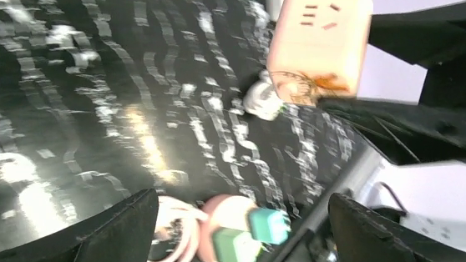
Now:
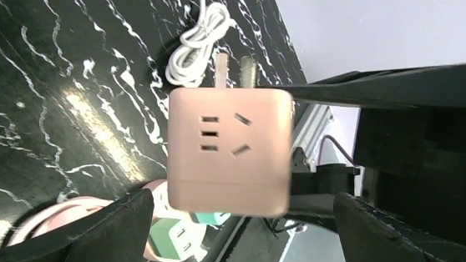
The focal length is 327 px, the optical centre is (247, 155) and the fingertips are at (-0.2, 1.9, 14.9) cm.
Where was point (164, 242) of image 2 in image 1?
[227, 249]
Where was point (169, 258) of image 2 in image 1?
out of view
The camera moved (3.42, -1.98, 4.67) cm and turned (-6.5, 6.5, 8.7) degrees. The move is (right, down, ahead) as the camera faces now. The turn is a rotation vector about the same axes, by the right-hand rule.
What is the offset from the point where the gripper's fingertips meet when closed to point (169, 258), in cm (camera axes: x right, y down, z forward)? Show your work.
In image 1: out of view, so can't triangulate
Estimated depth ~ 35.1 cm
Right of the camera = (x - centre x) * depth / focal length = (169 - 247) * 35.1 / 327 = -8.4 cm
Down from the camera = (y - centre y) * depth / focal length = (258 - 155) * 35.1 / 327 = 11.1 cm
From the fingertips = (right, down, depth) - fingertips = (-8.4, 11.1, 35.1) - (-0.2, 1.9, 14.9) = (-8.2, 9.2, 20.2) cm
Between the fingers? no
